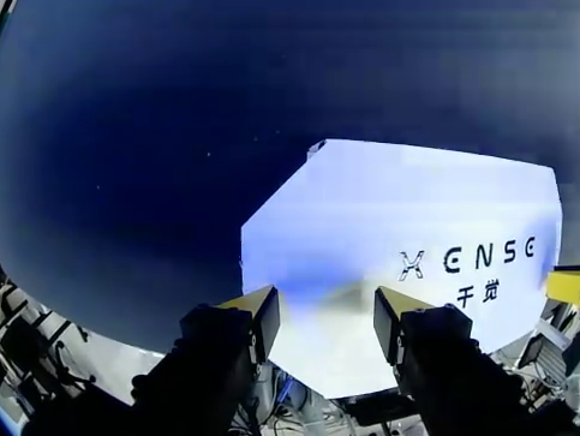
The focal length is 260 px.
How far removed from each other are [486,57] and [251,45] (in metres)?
0.186

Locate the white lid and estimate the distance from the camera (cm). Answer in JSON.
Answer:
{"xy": [420, 214], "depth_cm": 11.7}

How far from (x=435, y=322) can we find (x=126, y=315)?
0.239 metres

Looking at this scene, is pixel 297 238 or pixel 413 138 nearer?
pixel 297 238

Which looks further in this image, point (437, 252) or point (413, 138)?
point (413, 138)

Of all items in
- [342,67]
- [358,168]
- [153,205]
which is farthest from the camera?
[153,205]

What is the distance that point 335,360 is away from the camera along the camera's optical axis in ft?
0.428

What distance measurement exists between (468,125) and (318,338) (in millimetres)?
180

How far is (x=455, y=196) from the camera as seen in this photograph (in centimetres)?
11.6

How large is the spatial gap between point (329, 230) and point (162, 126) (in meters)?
0.126

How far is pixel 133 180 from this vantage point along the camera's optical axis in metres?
0.155

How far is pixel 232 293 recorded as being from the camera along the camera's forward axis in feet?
0.584

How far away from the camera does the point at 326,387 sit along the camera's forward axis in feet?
0.441

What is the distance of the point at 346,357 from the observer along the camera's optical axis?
130 mm

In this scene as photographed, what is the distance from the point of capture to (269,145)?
0.151 metres

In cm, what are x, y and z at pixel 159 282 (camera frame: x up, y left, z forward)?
(-5.2, 10.4, 17.6)

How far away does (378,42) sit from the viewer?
13.1 centimetres

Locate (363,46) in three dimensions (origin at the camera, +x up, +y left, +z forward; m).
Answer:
(0.112, -0.044, 0.132)
